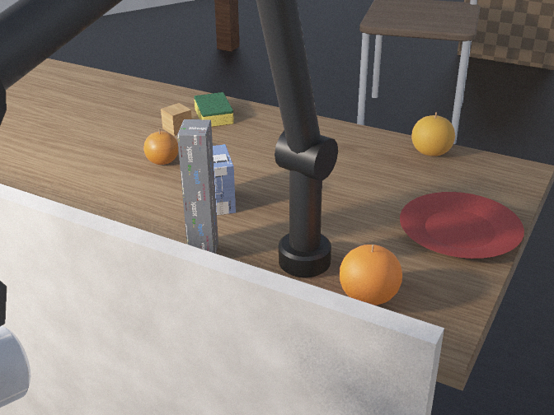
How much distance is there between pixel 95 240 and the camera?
0.670 m

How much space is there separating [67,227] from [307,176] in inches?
13.06

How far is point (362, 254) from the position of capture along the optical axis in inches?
35.51

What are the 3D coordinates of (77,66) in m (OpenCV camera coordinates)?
(-0.461, -0.326, 1.651)

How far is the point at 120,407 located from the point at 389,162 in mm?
657

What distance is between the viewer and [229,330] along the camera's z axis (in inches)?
25.15

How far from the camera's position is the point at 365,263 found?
35.04 inches

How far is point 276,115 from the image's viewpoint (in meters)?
1.414

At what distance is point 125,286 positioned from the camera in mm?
682

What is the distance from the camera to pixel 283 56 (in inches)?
30.89

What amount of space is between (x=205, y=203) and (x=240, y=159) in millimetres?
318

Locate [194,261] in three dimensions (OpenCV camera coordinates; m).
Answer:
(-0.071, 0.047, 0.620)

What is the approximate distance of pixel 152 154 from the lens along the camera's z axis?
121.8 cm

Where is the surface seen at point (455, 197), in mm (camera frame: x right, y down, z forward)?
(276, -16, 1127)

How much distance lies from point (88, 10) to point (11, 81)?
81 mm

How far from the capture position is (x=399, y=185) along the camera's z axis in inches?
46.56
